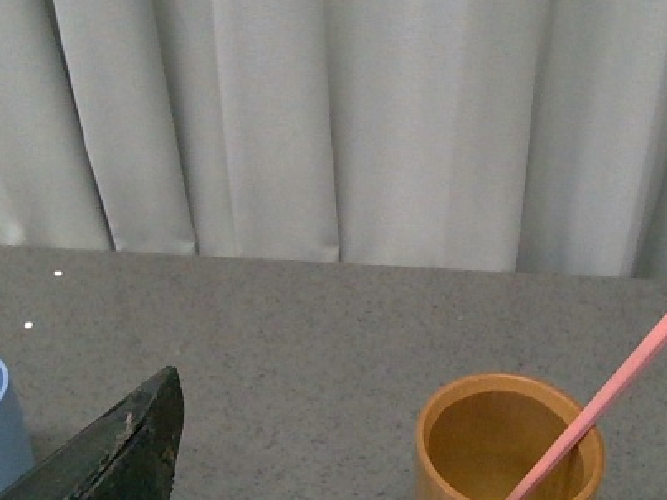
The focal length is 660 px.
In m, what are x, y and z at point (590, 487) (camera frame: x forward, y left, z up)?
(0.261, -0.104, -0.097)

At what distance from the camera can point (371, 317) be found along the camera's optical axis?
0.56 meters

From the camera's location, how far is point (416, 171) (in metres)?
0.58

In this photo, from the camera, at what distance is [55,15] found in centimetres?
55.8

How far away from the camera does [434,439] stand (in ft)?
1.03

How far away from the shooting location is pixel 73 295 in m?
0.61

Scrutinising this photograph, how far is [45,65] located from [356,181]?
283 millimetres

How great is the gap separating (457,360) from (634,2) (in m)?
0.31

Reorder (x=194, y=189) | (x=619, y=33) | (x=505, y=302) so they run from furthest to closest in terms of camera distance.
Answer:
(x=194, y=189), (x=505, y=302), (x=619, y=33)

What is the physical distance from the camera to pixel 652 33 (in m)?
0.49

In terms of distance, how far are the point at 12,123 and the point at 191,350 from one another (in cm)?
26.5

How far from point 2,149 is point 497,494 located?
52.7cm

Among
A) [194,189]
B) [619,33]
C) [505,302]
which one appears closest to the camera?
[619,33]

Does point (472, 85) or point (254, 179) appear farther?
point (254, 179)

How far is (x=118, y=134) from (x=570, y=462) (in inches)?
17.95

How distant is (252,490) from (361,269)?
0.25m

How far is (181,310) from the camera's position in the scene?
1.917ft

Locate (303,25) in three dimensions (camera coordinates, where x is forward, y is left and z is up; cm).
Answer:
(51.7, 2.3, 17.6)

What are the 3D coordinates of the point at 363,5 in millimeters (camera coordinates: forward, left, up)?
(533, -25, 199)

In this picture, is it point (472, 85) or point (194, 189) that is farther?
point (194, 189)

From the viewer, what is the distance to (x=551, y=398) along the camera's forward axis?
12.06 inches

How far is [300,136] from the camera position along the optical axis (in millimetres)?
566

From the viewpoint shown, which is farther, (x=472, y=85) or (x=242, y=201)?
(x=242, y=201)
